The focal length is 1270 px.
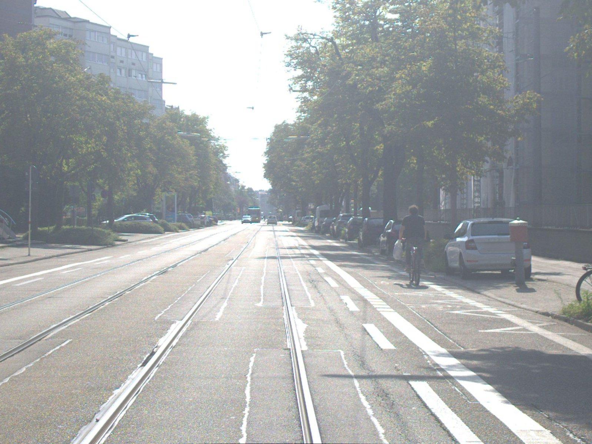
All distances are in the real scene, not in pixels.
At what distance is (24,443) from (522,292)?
1863cm

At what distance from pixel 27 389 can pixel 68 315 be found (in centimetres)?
741

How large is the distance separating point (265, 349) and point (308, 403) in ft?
12.6

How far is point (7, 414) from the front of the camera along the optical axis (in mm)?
9502

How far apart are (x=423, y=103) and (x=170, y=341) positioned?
23786 millimetres

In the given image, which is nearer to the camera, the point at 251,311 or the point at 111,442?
the point at 111,442

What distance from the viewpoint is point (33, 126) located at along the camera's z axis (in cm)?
6286

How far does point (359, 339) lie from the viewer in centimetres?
1522

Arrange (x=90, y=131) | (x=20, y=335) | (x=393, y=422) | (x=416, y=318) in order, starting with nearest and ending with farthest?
(x=393, y=422) < (x=20, y=335) < (x=416, y=318) < (x=90, y=131)

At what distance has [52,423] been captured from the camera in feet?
29.9

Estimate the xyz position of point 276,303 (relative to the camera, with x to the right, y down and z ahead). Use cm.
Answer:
(-33, 134, 2110)

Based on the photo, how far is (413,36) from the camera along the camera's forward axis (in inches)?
1730

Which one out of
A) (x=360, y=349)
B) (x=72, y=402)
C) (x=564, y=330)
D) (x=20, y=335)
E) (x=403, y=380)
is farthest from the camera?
(x=564, y=330)

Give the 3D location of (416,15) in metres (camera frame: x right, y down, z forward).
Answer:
(4.30, -7.29, 45.12)

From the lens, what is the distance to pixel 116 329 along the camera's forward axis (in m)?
16.3

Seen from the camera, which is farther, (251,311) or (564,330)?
(251,311)

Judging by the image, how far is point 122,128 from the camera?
63.7m

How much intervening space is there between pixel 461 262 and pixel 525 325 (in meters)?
15.0

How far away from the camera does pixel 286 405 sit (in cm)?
996

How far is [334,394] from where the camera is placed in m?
10.7

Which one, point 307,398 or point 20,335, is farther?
point 20,335

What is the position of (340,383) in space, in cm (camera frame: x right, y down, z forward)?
(39, 143, 1134)

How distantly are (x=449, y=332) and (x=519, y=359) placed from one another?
263 centimetres
